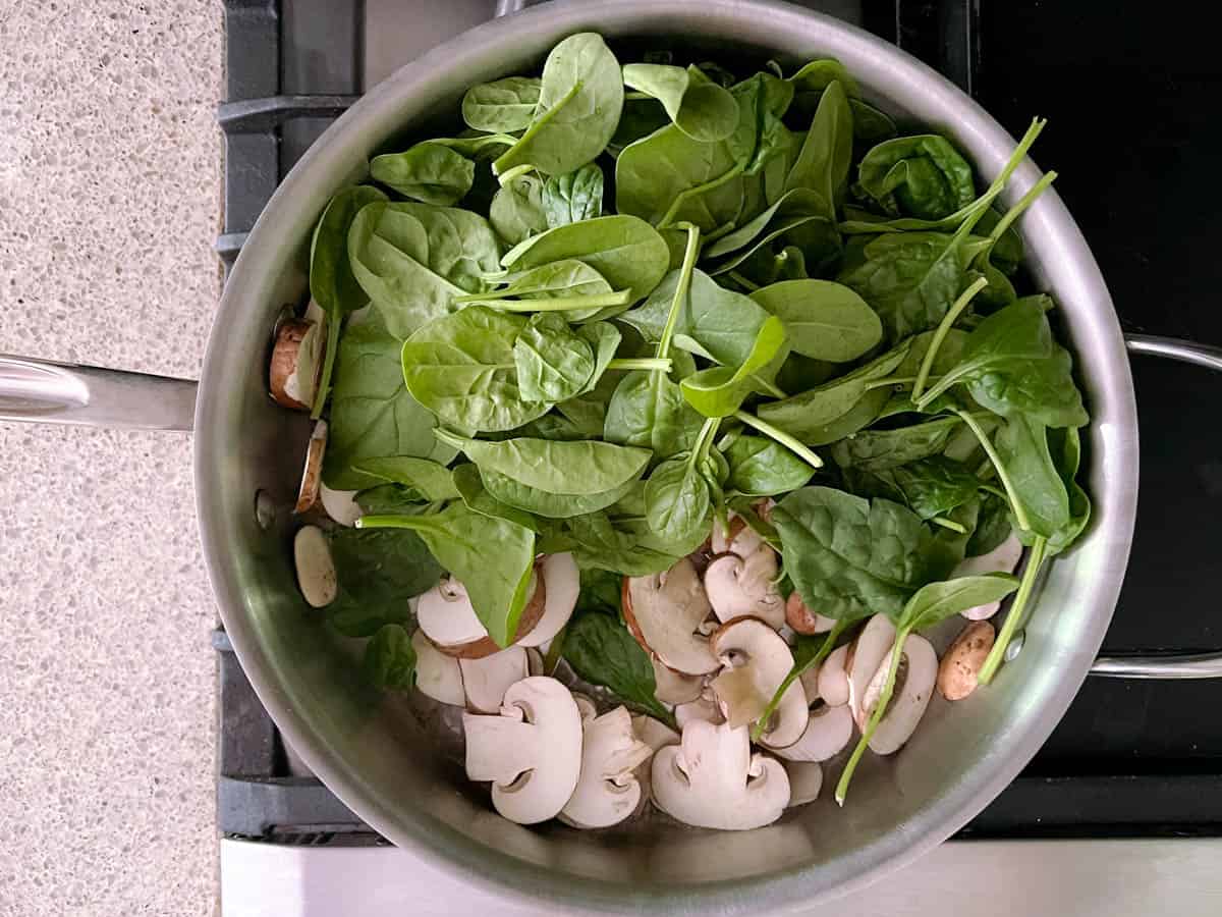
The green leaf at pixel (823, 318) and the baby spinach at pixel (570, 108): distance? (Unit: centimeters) About 10.3 centimetres.
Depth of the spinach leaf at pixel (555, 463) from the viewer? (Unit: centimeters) 51.0 centimetres from the camera.
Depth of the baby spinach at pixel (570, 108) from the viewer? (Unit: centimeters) About 49.2 centimetres from the camera.
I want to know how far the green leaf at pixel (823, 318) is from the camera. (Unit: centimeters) Around 50.1 centimetres.
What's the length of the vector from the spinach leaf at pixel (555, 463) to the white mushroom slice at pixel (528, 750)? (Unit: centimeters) Close to 11.5 centimetres.
